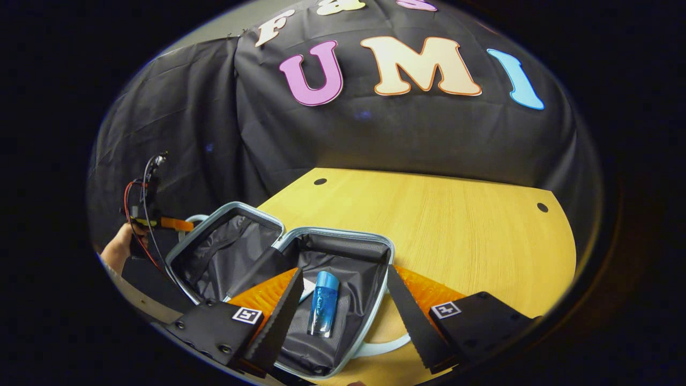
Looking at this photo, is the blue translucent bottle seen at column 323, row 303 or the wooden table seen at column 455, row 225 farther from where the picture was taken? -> The wooden table is farther.
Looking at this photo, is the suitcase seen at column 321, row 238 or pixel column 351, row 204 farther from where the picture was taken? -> Pixel column 351, row 204 is farther.
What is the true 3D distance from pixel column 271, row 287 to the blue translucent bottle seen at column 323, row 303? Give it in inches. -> Best guess: 7.6 in.
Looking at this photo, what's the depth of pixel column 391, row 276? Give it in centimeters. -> Pixel column 391, row 276 sits about 13.1 cm away.
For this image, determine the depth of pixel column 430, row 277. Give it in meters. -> Around 0.276 m.
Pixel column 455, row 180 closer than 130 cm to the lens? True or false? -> true
